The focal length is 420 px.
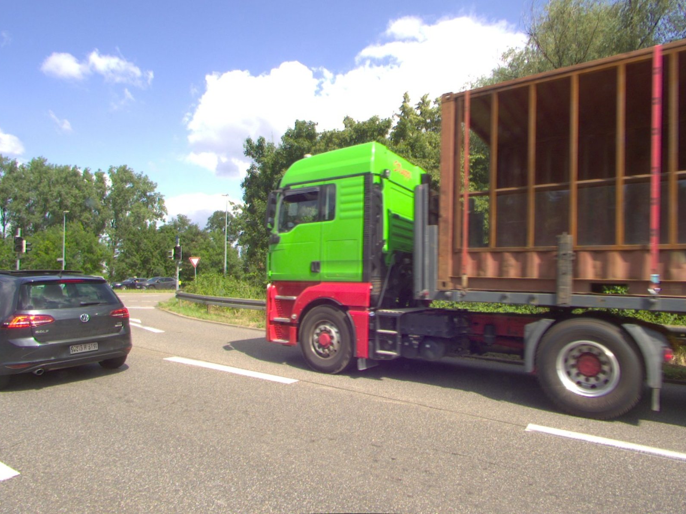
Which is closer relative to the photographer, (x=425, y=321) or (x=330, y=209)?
(x=425, y=321)

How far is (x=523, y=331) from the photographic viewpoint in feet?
18.8

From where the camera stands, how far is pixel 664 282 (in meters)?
4.18

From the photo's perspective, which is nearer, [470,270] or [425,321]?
[470,270]

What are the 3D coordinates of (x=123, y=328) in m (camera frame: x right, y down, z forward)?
(-3.17, 1.00, 6.14)

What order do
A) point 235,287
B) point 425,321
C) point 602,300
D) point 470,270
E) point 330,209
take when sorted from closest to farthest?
point 602,300 < point 470,270 < point 425,321 < point 330,209 < point 235,287

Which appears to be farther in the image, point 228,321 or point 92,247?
point 92,247

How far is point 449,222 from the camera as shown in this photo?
636 cm

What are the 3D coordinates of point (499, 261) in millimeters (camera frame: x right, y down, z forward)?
(1952, 59, 5213)

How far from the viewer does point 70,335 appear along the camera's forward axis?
551 centimetres

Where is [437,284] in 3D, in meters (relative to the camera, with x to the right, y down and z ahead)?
(1.26, 0.35, 5.58)

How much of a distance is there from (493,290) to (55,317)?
557 centimetres

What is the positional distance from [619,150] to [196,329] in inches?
415

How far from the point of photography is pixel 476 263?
5371 mm

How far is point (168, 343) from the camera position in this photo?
9.17m

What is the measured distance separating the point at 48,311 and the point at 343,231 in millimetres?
4046

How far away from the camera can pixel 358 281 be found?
20.8ft

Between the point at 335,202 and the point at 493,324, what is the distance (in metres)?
2.95

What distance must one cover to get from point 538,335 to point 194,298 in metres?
14.3

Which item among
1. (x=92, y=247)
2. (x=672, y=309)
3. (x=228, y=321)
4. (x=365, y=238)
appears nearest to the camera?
(x=672, y=309)

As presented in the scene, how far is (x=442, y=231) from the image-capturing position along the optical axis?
5604mm

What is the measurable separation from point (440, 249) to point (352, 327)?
1.73 metres

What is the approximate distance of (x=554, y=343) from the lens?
532cm
